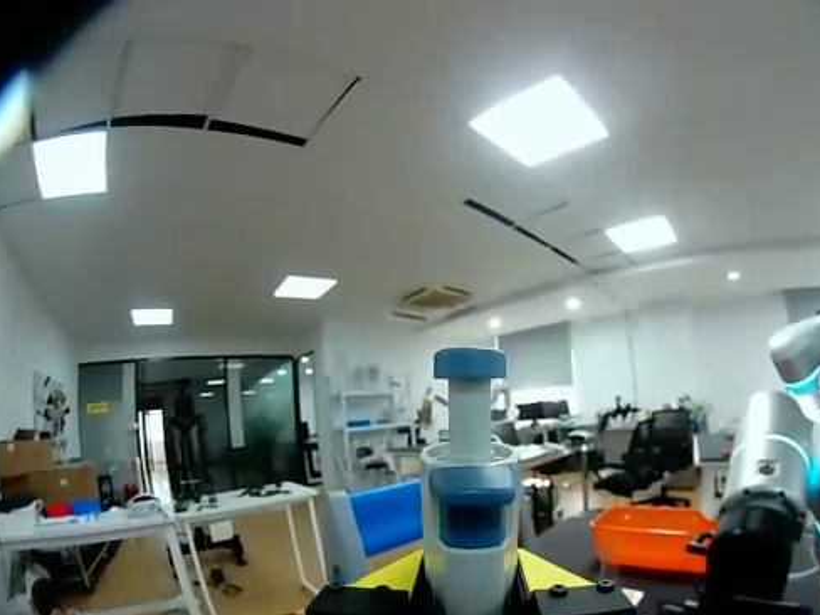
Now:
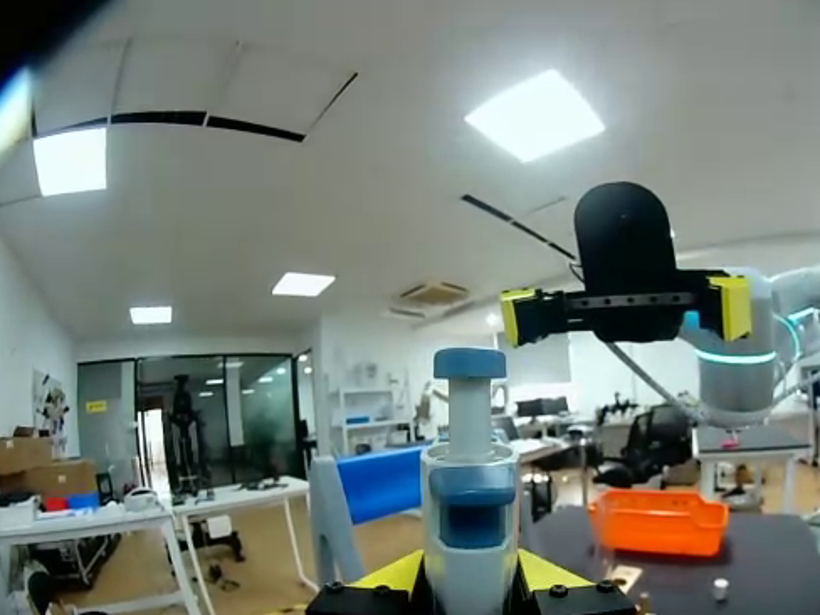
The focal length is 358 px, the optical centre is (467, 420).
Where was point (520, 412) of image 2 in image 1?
[521, 415]
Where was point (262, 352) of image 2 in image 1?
[264, 353]
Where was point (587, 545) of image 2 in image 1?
[591, 559]
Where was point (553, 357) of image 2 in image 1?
[555, 360]
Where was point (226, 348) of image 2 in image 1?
[226, 350]
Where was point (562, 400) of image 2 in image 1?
[563, 403]
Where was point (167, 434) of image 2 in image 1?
[168, 436]
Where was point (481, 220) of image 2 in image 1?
[483, 225]
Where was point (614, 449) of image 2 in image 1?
[615, 455]
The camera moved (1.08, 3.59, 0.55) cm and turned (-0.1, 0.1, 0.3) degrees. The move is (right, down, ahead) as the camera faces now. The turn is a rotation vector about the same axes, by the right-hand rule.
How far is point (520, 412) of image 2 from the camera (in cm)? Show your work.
In image 1: (521, 415)
Lens distortion: small
Corrected for the turn = (521, 415) rotated by (0.1, -0.1, -0.3) degrees = (520, 414)
Parallax in y = 414 - 412 = 2 px, too small to triangulate
Depth ≈ 631.7 cm
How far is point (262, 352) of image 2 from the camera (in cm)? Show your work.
In image 1: (264, 353)
Lens distortion: too large to triangulate
Depth ≈ 522.5 cm
